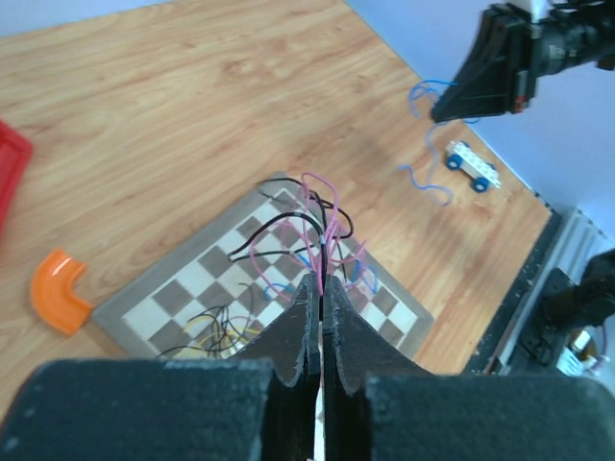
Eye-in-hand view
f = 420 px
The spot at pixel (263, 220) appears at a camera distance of 51.3 cm.
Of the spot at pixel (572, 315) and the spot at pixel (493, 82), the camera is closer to the spot at pixel (493, 82).
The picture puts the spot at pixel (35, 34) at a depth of 53.9 cm.
